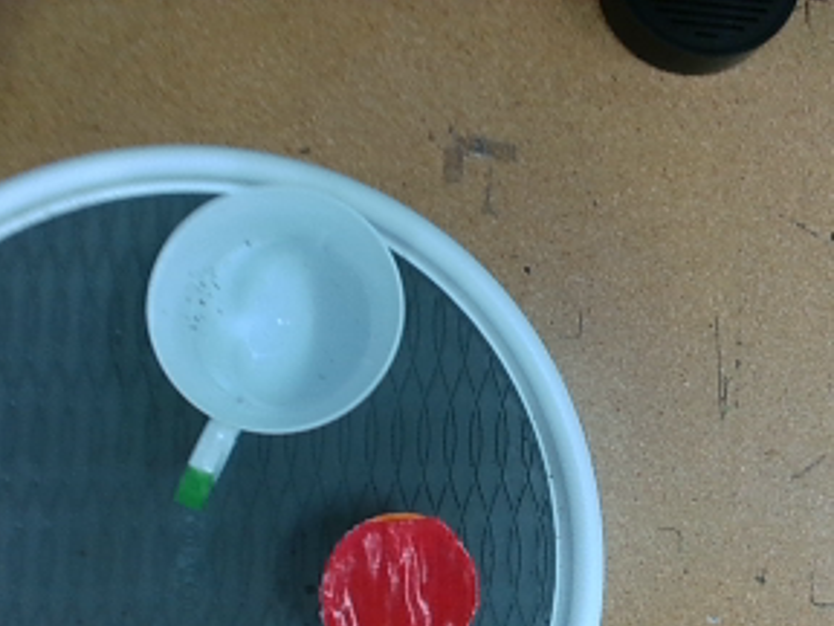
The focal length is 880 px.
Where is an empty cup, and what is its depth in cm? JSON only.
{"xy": [273, 308], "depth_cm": 32.4}
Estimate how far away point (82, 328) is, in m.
0.327
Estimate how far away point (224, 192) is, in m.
0.335
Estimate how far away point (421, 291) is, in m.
0.339
